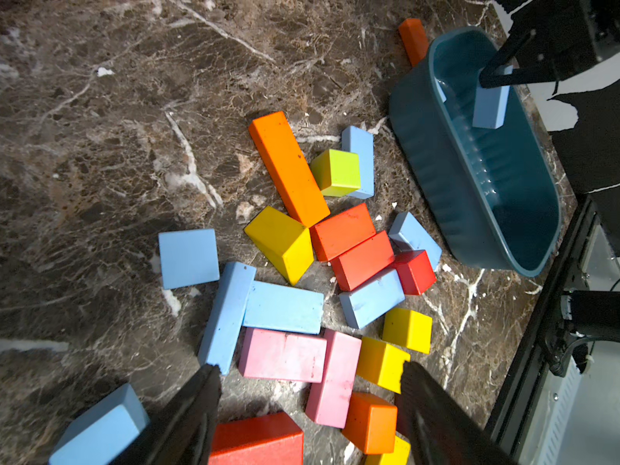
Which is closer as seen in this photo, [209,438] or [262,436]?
[209,438]

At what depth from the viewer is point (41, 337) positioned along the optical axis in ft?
0.443

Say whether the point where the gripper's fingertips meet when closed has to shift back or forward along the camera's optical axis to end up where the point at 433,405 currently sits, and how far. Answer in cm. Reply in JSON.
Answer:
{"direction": "back", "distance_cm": 2.3}

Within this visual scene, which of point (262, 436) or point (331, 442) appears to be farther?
point (331, 442)

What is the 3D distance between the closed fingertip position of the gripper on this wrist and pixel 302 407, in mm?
127

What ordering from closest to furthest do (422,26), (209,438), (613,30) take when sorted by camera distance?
(209,438), (613,30), (422,26)

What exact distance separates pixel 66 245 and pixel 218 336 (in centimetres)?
9.7

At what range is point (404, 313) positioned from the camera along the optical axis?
0.232 meters

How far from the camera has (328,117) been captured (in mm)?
249

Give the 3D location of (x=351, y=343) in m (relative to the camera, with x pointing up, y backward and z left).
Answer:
(-0.082, -0.209, -0.032)

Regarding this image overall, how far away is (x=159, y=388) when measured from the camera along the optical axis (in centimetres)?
15.8

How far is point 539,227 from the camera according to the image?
0.324 metres

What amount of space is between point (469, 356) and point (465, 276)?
0.278ft

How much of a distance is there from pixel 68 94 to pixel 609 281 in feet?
2.855

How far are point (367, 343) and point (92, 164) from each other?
9.06 inches

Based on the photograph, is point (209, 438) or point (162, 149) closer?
point (209, 438)

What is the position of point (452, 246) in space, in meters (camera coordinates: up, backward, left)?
(-0.014, -0.300, -0.162)

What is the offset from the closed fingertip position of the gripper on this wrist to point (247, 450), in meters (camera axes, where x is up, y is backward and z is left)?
(-0.066, -0.052, 0.034)

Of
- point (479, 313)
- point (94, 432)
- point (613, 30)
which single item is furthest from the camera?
point (479, 313)

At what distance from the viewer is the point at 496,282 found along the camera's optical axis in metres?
0.353

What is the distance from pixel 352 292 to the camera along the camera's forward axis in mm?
219

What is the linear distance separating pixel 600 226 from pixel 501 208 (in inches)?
16.08

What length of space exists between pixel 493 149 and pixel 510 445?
339 millimetres

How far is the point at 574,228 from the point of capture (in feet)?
1.666

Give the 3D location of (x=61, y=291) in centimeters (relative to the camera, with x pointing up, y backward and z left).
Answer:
(-3.0, -14.1, 13.6)

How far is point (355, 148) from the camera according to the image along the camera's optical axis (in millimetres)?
239

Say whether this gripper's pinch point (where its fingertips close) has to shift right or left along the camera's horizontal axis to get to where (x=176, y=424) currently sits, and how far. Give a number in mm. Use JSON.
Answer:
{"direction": "left", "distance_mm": 33}
